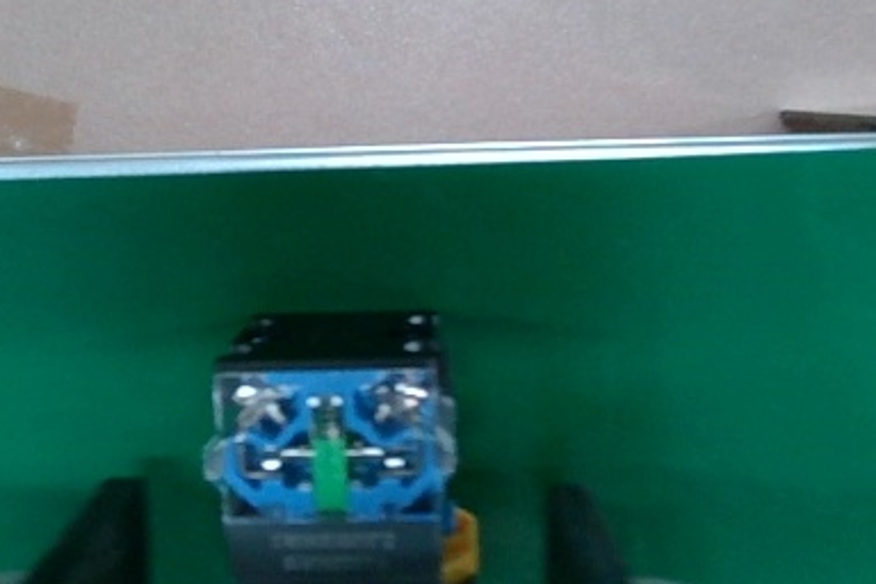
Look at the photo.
> Please report the distance between the fingertips and the point at (329, 482). [centimetres]
4.1 cm.
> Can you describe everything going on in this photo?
A small boxy device with a clear cover over blue, metal and green parts sits against a bright green surface, with a bit of yellow-orange beside it. Blurry dark shapes, probably gripper fingers, rise from the bottom edge on both sides of it. Beyond the pale edge of the green surface is a plain pinkish-beige area.
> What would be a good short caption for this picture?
Small electrical component on green
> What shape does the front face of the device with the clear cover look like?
Square
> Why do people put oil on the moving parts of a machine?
Oil reduces friction, so the parts move smoothly and wear out more slowly.
